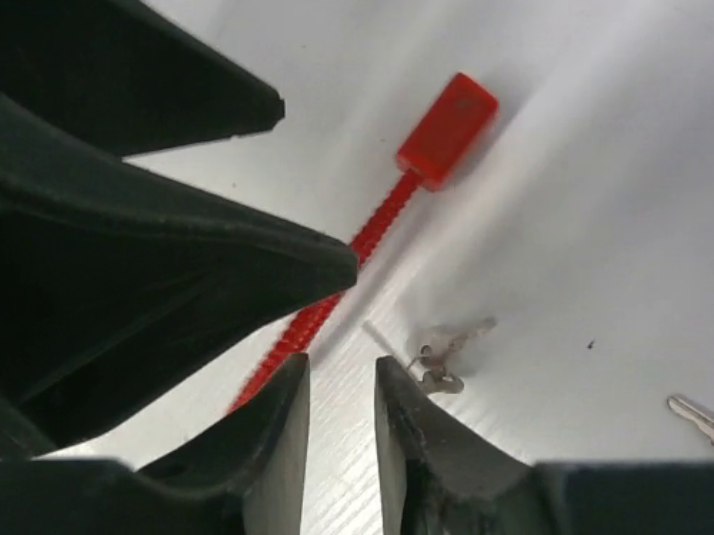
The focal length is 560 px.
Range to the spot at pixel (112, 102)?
153 mm
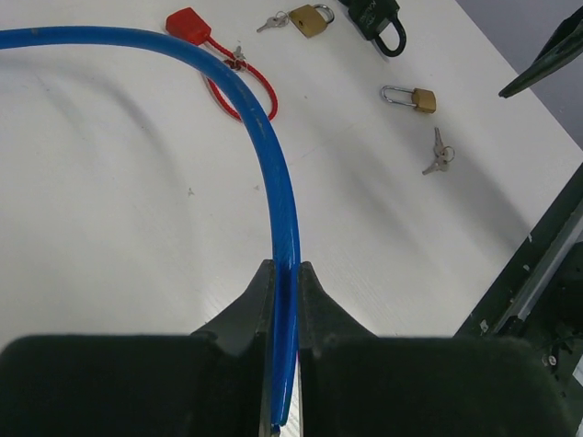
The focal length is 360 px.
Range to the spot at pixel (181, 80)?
351 mm
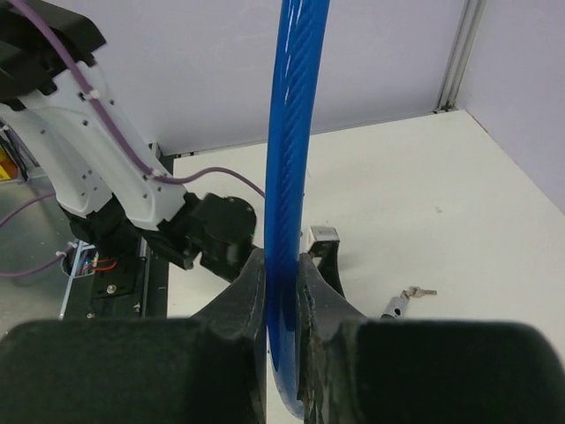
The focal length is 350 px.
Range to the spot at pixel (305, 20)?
83 mm
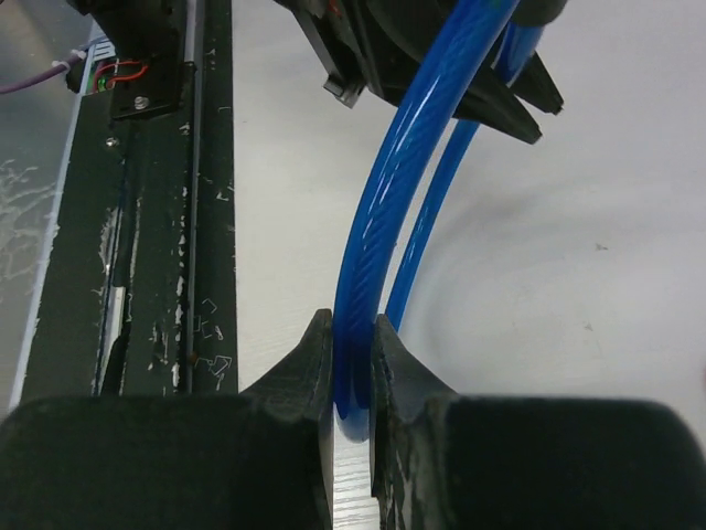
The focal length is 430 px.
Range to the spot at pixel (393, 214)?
104 mm
